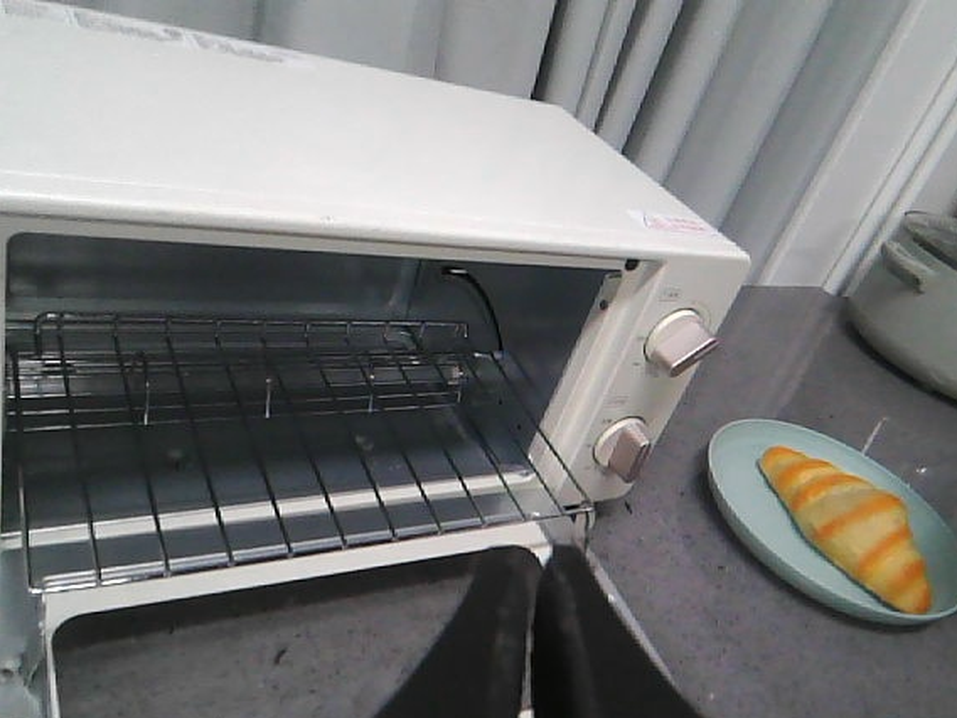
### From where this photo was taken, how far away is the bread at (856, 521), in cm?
About 55.8 cm from the camera.

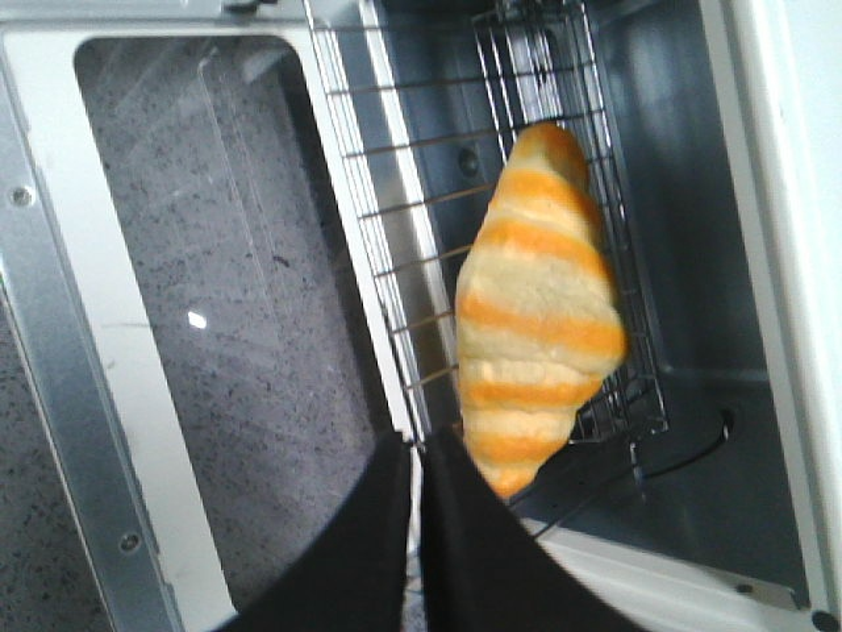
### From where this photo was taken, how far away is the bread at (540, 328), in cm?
About 24.0 cm from the camera.

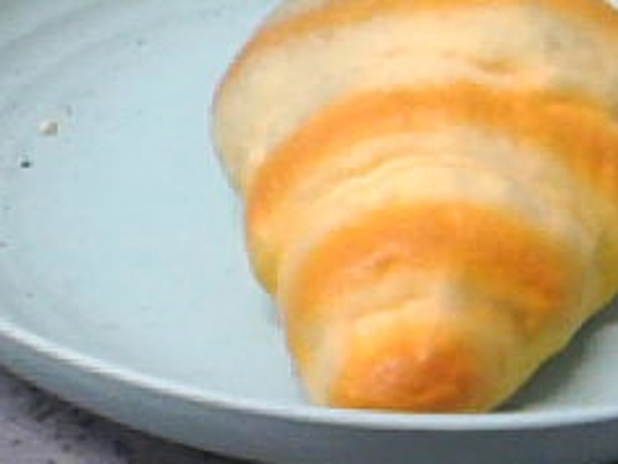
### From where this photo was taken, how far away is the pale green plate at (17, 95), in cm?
About 25.5 cm from the camera.

